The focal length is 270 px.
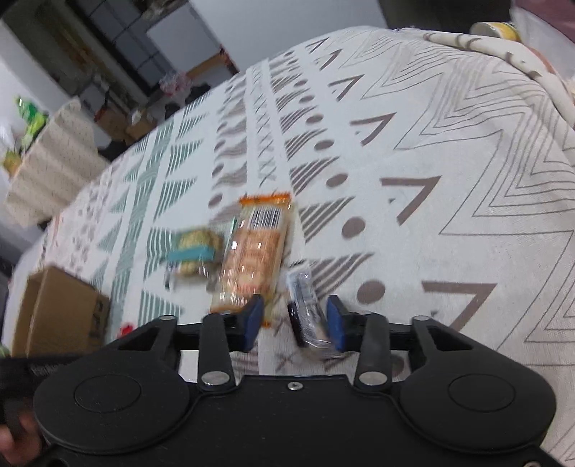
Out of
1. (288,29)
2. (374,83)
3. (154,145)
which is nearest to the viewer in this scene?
(374,83)

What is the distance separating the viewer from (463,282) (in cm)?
12.8

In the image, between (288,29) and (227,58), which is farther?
(227,58)

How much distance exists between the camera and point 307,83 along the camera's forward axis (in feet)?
0.980

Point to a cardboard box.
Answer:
(58, 309)

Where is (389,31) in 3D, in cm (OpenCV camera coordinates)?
(13.3, -28.8, 27.7)

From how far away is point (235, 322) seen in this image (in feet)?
0.326

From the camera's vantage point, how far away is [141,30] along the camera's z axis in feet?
6.316

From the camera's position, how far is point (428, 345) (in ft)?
0.224

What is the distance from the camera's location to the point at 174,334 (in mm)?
81

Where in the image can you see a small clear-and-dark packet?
[306, 309]

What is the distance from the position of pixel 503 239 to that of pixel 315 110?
0.726 feet

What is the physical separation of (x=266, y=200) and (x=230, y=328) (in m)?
0.135

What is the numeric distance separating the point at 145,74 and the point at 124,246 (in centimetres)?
326.1

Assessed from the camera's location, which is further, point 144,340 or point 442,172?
point 442,172

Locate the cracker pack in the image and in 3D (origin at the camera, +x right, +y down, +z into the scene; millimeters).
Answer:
[194,252], at (-85, 13, 217)

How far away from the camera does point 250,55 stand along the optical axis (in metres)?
1.154

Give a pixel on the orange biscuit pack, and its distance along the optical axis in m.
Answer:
(253,252), 0.187 m

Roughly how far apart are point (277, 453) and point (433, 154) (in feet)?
0.655

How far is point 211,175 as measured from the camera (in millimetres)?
293

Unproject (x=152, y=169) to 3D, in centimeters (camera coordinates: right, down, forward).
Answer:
(-24.2, -11.5, 40.3)
